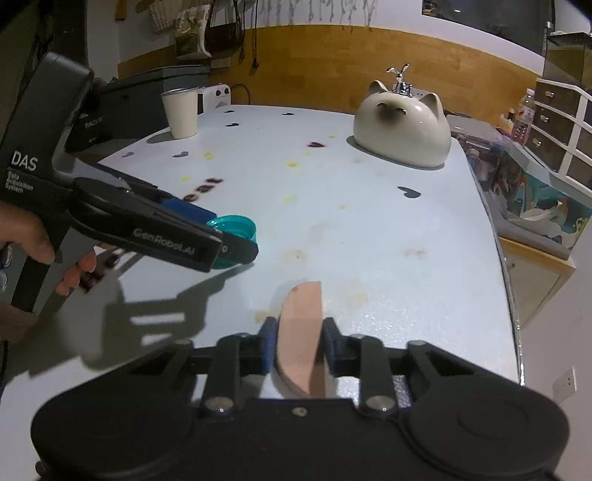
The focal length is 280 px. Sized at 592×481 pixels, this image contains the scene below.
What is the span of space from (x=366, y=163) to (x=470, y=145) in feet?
2.12

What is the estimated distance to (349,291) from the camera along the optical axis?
0.652 feet

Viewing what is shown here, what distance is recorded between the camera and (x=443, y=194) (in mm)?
327

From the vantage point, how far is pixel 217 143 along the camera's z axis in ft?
1.51

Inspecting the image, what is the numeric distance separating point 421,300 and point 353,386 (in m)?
0.09

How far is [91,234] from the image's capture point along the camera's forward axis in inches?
3.95

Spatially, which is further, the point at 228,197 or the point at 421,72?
the point at 421,72

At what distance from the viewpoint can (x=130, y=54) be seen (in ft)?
4.35

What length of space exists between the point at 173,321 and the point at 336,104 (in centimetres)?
129.8

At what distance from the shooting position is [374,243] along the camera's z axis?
0.24 meters

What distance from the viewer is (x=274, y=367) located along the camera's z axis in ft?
0.45

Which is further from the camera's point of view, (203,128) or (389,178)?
(203,128)

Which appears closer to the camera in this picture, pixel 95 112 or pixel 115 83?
pixel 115 83

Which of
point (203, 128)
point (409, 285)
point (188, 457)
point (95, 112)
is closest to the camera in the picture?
point (188, 457)

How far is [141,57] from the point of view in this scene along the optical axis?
1313 mm

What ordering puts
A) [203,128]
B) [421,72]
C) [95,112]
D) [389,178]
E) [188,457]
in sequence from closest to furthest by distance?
[188,457] < [389,178] < [203,128] < [421,72] < [95,112]

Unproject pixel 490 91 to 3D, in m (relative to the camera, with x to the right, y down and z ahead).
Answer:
(0.835, -0.730, 0.838)

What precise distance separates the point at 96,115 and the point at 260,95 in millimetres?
1138

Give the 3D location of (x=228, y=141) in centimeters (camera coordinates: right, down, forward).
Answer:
(-13.7, -21.2, 46.5)

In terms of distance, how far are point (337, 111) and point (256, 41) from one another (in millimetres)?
590

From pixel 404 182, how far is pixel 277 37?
4.102ft

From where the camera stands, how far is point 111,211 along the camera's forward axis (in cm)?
10.4

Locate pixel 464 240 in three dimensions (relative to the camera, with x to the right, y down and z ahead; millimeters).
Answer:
(169, -17, 250)
